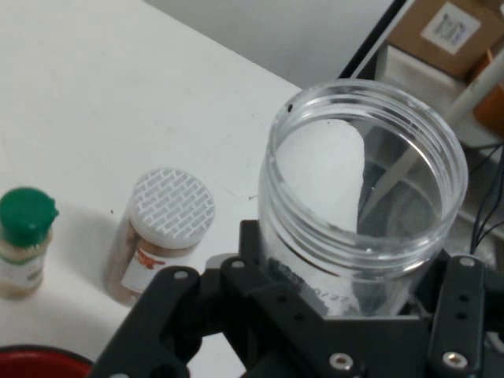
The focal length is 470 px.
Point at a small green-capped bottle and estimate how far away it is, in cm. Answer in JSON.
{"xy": [25, 237], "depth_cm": 32.2}
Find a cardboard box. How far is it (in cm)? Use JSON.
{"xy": [445, 32], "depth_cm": 112.7}
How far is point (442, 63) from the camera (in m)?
1.182
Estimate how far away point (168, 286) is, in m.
0.132
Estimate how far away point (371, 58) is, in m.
1.191
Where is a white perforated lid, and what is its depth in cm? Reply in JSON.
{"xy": [167, 224], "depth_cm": 34.3}
